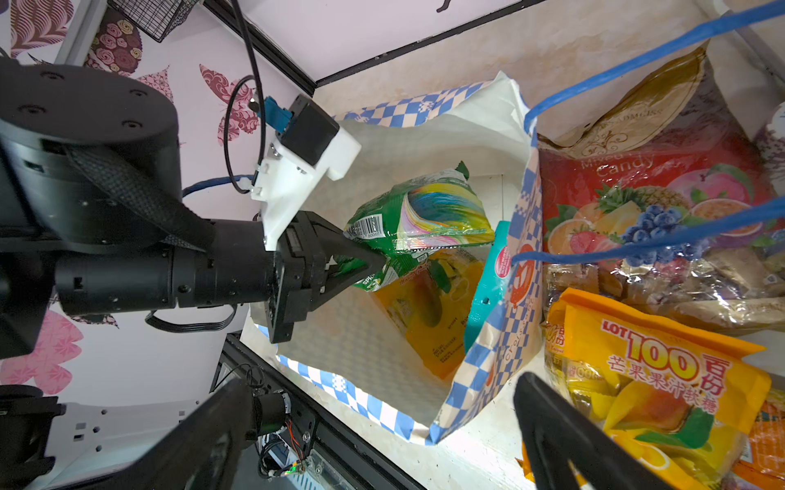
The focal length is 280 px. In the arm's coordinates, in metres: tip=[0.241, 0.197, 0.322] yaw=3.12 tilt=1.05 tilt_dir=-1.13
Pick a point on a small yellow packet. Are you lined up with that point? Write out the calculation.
Small yellow packet: pixel (426, 301)
Spot straight below the gripper: (462, 378)
Gap right in the picture ≈ -0.109 m
Gap up in the picture ≈ 0.078 m
Picture right, in the arm's axes = (cos(yaw), sin(yaw)) = (cos(3.12), sin(3.12)) = (-1.000, 0.022)
Picture up, in the arm's axes = (-sin(yaw), cos(yaw)) = (-0.022, -1.000)
Move = gap right × picture right + gap up × picture up = -0.109 × (-1.000, 0.022) + 0.078 × (-0.022, -1.000) = (0.107, -0.080) m
Goal = tip + move = (0.241, 0.197) + (0.107, -0.080) = (0.348, 0.117) m
Length of the move = √(0.107² + (-0.080)²) = 0.134 m
Lined up (within 0.02 m)? 0.134 ≥ 0.02, so no
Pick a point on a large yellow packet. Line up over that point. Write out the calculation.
Large yellow packet: pixel (658, 378)
Spot straight below the gripper: (462, 378)
Gap right in the picture ≈ 0.093 m
Gap up in the picture ≈ -0.003 m
Picture right, in the arm's axes = (cos(yaw), sin(yaw)) = (cos(3.12), sin(3.12)) = (-1.000, 0.022)
Picture up, in the arm's axes = (-sin(yaw), cos(yaw)) = (-0.022, -1.000)
Move = gap right × picture right + gap up × picture up = 0.093 × (-1.000, 0.022) + (-0.003) × (-0.022, -1.000) = (-0.093, 0.005) m
Goal = tip + move = (0.241, 0.197) + (-0.093, 0.005) = (0.148, 0.202) m
Length of the move = √((-0.093)² + 0.005²) = 0.093 m
Lined up already (within 0.02 m)? 0.093 ≥ 0.02, so no
